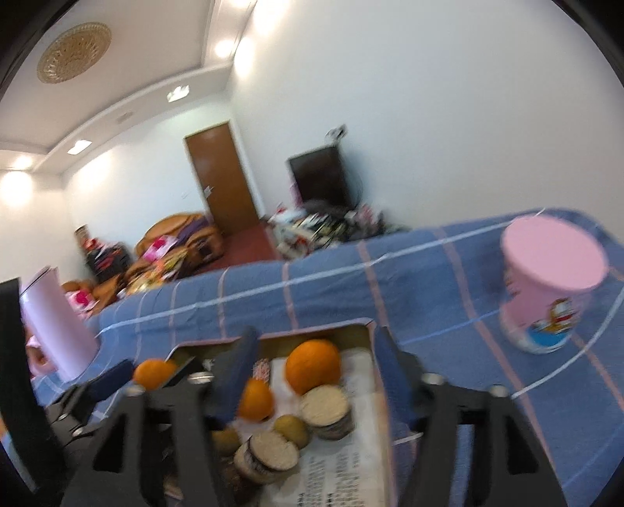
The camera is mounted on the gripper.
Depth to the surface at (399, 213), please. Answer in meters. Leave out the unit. 1.287
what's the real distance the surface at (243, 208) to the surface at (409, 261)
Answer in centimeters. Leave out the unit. 427.3
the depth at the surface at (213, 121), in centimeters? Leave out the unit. 343.6
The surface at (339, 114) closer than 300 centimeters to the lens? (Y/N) Y.
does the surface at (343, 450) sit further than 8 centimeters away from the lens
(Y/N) Y.
